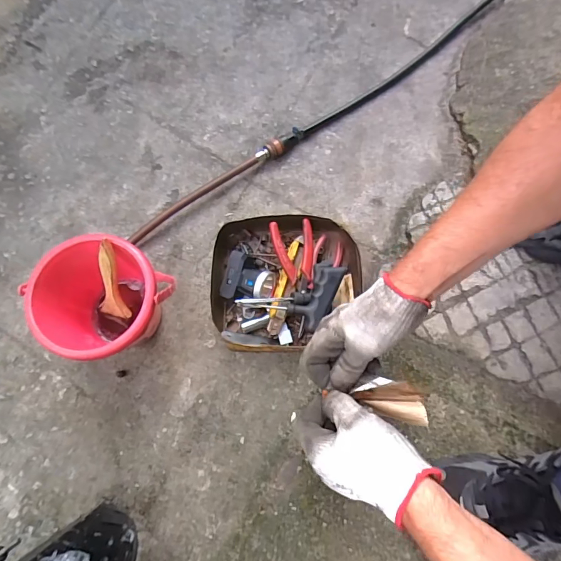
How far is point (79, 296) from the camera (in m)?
0.46
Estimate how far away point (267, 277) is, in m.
0.54
